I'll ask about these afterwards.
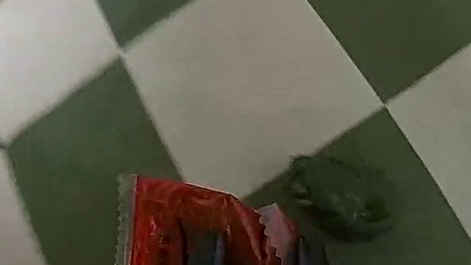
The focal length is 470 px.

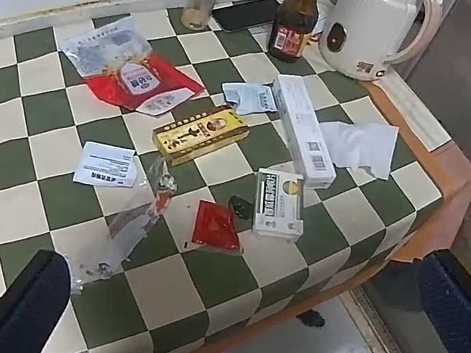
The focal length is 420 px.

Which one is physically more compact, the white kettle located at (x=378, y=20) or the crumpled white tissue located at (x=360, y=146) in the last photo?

crumpled white tissue

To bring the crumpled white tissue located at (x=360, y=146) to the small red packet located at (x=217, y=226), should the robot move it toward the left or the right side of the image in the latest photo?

left

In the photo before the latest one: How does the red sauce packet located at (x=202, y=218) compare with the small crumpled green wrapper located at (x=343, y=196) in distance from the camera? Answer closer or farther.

closer

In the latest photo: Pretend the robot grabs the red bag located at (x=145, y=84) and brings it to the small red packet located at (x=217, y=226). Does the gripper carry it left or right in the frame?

right

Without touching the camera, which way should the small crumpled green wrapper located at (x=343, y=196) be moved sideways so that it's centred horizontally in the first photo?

left

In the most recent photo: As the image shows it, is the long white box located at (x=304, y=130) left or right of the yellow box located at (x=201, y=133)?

right

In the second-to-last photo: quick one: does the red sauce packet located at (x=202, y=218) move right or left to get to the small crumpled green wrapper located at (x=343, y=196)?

right

